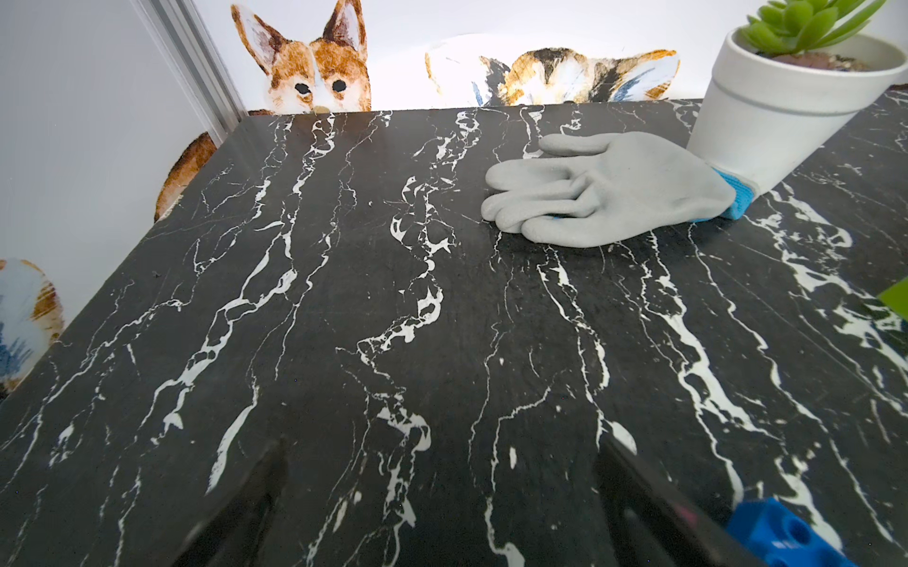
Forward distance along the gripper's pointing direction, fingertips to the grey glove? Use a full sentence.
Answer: The fingertips would come level with the grey glove after a forward move of 16.7 centimetres.
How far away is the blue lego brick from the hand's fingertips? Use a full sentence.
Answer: The gap between the jaw tips and the blue lego brick is about 12.7 centimetres.
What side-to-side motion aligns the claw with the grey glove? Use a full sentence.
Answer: Seen from the wrist camera, the grey glove is offset from the fingertips by 13.3 centimetres to the right.
